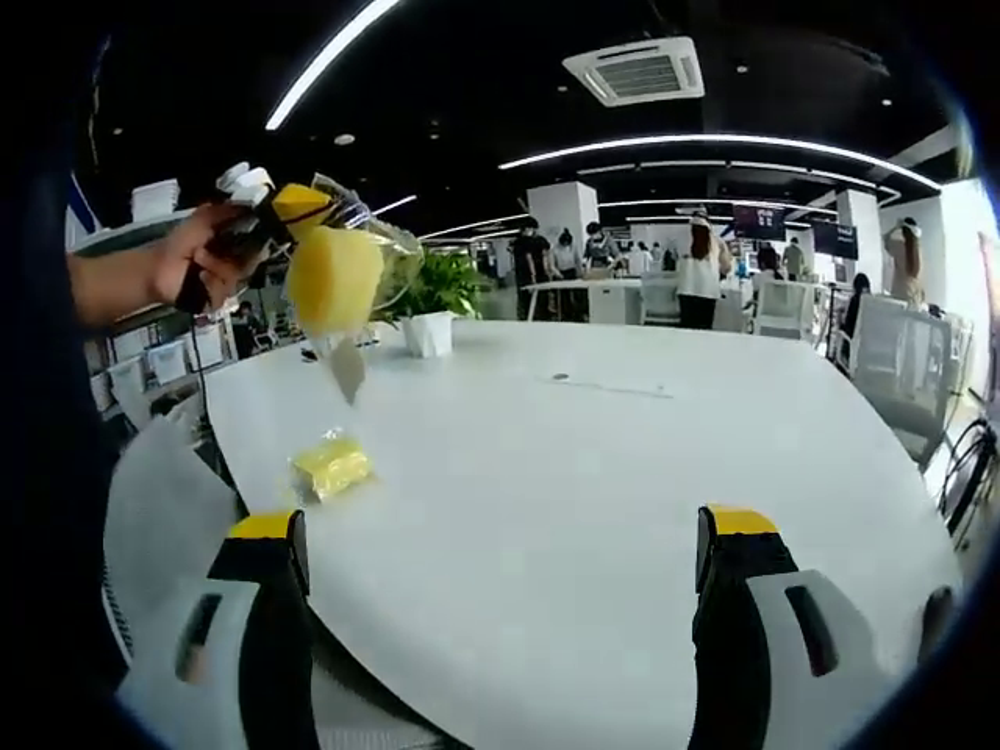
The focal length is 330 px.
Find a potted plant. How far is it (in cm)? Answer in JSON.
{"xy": [442, 292], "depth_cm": 87.4}
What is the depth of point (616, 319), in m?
3.119
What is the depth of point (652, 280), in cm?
293.0
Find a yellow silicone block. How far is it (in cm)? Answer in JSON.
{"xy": [335, 272], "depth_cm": 18.5}
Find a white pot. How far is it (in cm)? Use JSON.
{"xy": [428, 332], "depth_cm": 92.0}
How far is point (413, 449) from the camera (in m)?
0.455
